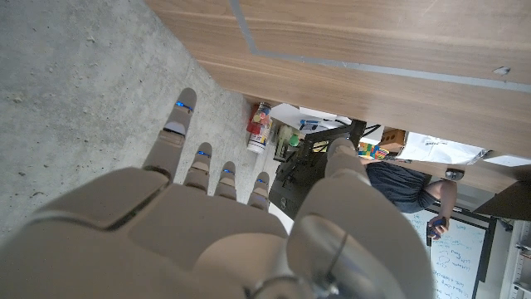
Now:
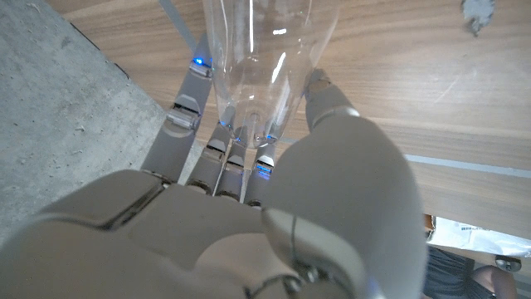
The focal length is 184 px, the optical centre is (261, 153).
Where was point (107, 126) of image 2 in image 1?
[113, 39]
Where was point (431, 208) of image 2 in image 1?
[405, 123]
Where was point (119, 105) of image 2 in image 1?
[120, 15]
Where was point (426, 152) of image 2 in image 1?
[409, 65]
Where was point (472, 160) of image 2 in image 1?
[444, 71]
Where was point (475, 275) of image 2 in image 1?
[428, 187]
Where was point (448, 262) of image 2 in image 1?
[410, 178]
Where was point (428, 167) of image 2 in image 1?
[409, 80]
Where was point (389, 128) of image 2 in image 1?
[384, 40]
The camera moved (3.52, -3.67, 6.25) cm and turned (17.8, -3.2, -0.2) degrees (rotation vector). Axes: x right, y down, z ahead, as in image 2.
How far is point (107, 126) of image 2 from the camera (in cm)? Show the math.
Match in image 1: (113, 39)
Lens distortion: small, but non-square pixels can throw off triangulation
Depth ≈ 36.2 cm
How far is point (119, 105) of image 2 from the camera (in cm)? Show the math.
Match in image 1: (120, 15)
Lens distortion: small, but non-square pixels can throw off triangulation
Depth ≈ 37.5 cm
